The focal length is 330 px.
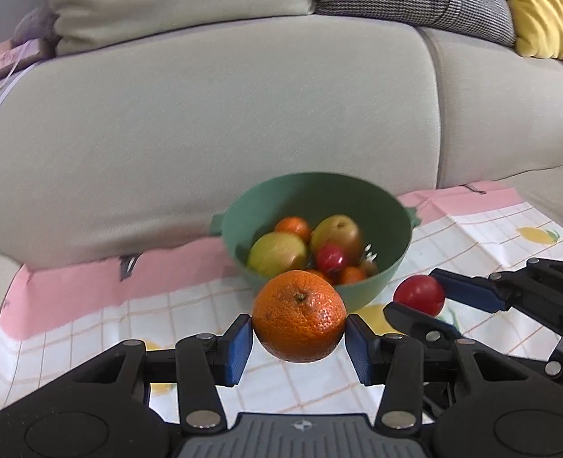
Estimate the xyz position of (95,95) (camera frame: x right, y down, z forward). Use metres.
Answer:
(-0.250, -0.179, 0.369)

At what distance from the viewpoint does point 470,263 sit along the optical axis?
37.2 centimetres

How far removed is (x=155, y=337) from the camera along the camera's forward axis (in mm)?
317

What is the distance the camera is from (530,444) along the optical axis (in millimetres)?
40

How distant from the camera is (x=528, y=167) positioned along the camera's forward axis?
62.1 cm

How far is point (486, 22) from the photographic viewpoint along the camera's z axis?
1.592 feet

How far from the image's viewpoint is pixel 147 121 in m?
0.397

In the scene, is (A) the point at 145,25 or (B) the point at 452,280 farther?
(A) the point at 145,25

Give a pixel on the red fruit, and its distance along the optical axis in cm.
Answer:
(419, 296), 17.7 cm

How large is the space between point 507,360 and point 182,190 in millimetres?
425

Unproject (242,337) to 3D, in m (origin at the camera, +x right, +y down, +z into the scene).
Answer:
(-0.015, 0.040, 0.120)

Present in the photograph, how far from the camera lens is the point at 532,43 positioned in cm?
51.7

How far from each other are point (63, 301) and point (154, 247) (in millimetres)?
155

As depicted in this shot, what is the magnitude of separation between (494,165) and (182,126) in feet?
1.958

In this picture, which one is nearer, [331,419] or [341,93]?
[331,419]

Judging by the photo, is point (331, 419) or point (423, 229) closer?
point (331, 419)

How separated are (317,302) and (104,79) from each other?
416 mm

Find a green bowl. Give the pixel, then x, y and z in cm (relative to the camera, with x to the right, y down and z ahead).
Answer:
(252, 209), at (-3.4, -2.3, 38.9)

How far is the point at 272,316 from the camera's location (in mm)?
135
